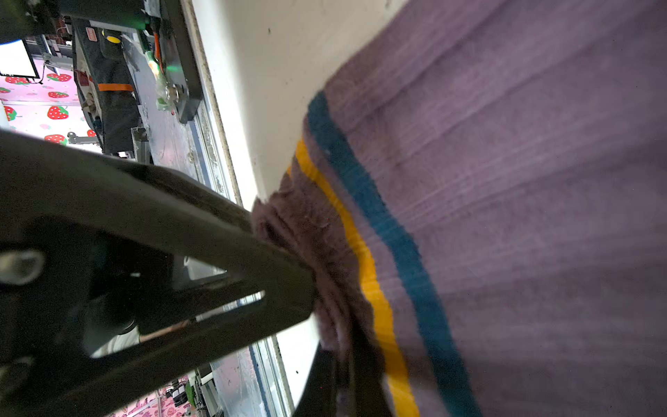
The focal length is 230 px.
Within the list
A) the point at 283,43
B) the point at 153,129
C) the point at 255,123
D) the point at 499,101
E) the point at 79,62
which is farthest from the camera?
the point at 79,62

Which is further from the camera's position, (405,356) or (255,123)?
(255,123)

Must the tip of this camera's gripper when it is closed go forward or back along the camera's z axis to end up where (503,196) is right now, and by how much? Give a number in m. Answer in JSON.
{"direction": "back", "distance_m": 0.049}

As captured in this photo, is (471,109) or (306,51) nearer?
(471,109)

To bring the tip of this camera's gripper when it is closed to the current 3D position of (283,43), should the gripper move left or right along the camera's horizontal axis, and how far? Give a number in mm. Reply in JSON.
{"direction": "left", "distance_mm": 23}

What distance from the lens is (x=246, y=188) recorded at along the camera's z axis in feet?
0.538

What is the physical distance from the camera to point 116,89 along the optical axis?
2.755ft

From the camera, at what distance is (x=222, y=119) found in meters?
0.173

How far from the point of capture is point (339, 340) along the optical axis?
3.12 inches

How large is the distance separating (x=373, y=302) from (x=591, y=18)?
0.245 feet

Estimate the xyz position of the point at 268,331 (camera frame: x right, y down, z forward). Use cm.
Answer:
(-2.2, 3.6, 7.0)

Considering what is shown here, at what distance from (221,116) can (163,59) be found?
0.339 feet

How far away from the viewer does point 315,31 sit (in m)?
0.081

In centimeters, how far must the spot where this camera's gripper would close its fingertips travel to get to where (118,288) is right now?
9.2

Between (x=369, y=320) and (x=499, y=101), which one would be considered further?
(x=369, y=320)

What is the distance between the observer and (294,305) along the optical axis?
0.235 ft

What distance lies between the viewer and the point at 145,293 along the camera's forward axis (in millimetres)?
103

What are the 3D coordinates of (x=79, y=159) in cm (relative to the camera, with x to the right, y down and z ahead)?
(-5.8, -0.9, 5.1)

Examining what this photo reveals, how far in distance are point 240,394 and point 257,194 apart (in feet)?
1.091

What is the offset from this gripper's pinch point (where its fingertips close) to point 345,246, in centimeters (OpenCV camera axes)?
(0.3, -3.7, -1.5)

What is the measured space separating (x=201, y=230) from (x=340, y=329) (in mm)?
53

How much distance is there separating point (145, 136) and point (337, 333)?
697 mm

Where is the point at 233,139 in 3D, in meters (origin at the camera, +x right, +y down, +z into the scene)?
(-0.076, -0.042, 0.165)

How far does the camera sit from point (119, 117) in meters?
0.861

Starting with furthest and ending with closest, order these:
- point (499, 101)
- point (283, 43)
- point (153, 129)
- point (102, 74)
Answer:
point (102, 74)
point (153, 129)
point (283, 43)
point (499, 101)

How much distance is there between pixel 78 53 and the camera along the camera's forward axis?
90.3 centimetres
